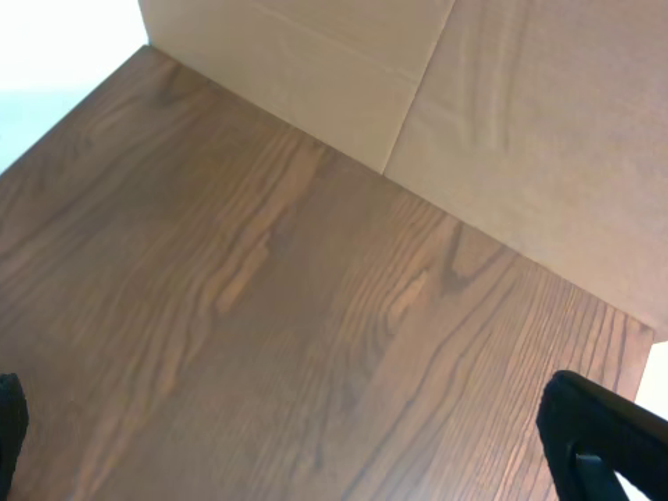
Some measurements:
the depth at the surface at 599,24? The surface at 599,24 sits about 342 mm away.
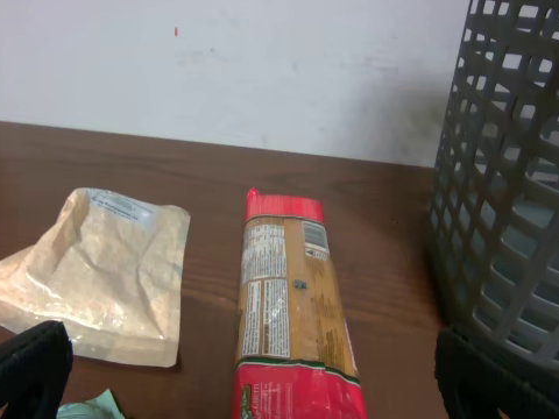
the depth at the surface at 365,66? The surface at 365,66 sits about 552 mm away.
